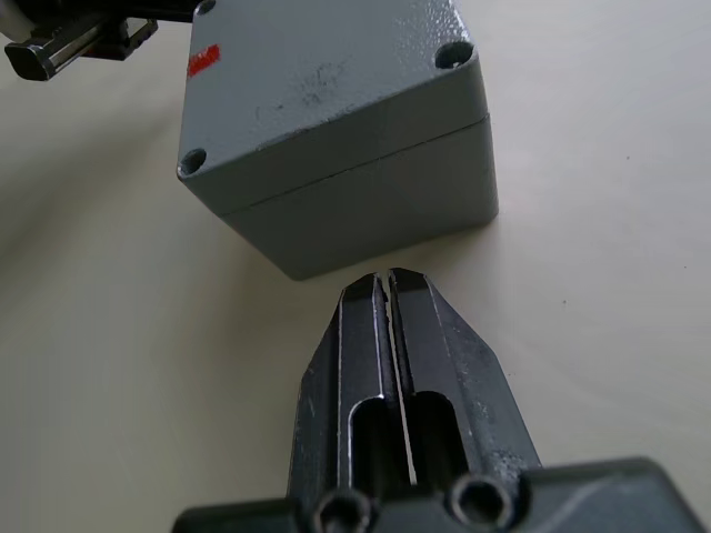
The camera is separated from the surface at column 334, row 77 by 9.7 cm.
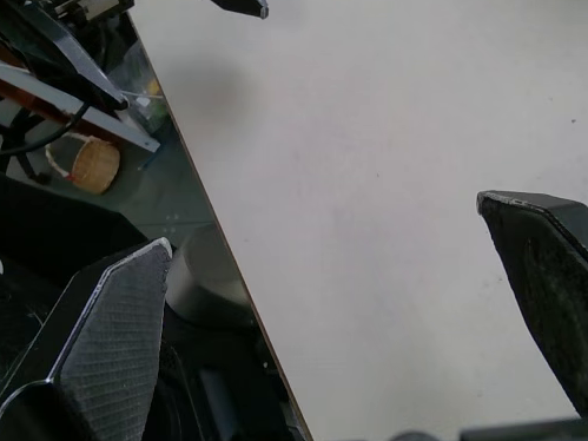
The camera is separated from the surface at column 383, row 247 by 18.9 cm.
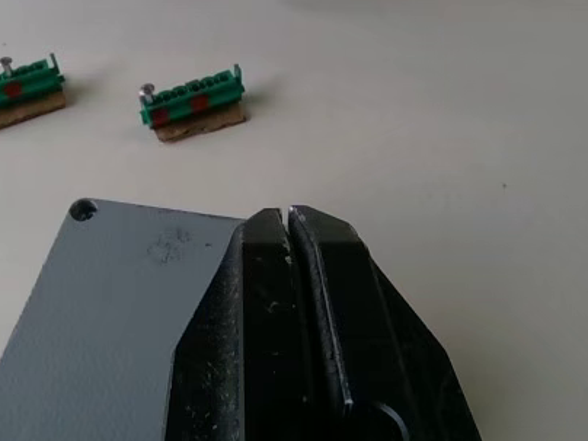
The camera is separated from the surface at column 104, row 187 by 23.7 cm.
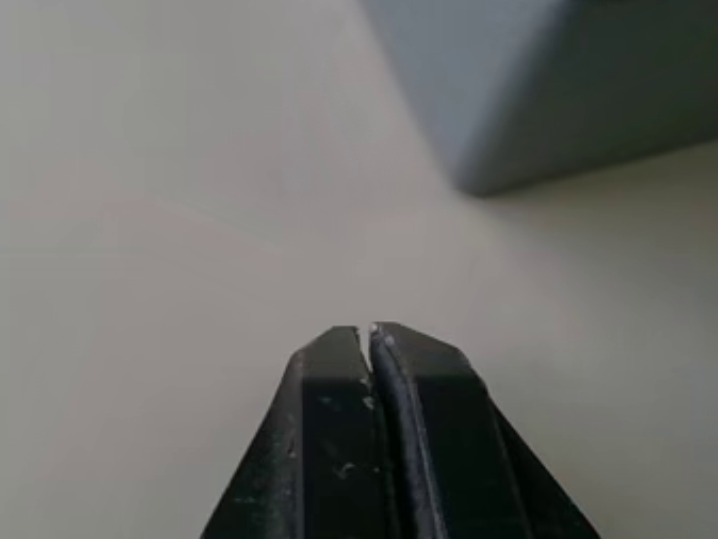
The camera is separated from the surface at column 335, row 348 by 8.4 cm.
